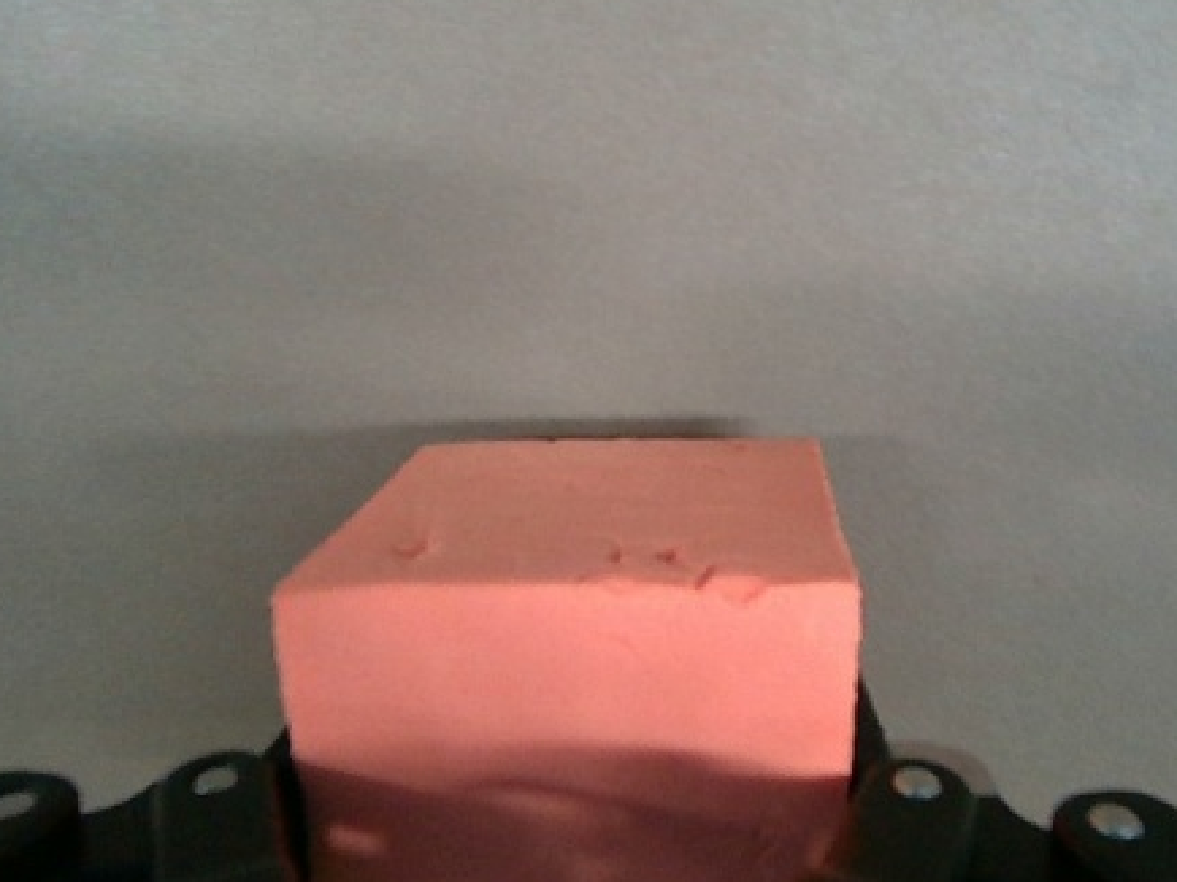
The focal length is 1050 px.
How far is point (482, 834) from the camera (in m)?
0.116
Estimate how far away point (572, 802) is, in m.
0.114
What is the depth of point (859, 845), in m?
0.101
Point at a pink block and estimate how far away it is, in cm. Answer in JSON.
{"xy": [569, 656], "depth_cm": 10.9}
